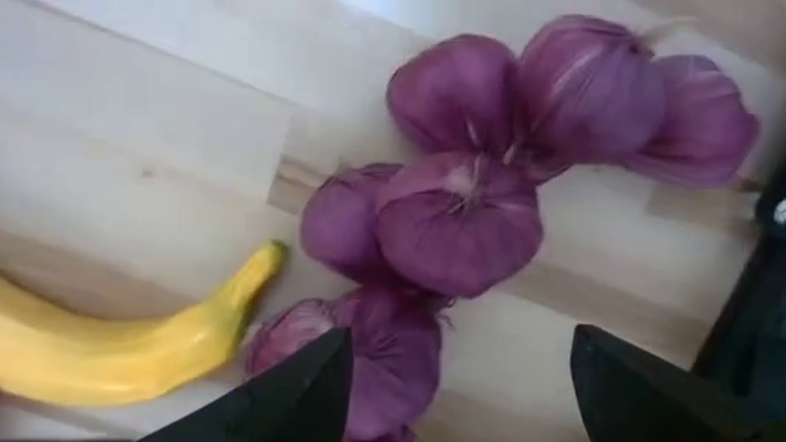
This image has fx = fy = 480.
Which way, and how far, should the hand shift sideways to be centered on the banana seen at (77, 344)? Tell me briefly.
My estimate is 14.9 cm to the left.
Within 5 cm, is the end effector aimed at the purple garlic seen at (458, 218)? Write 1 for yes and 0 for no.
1
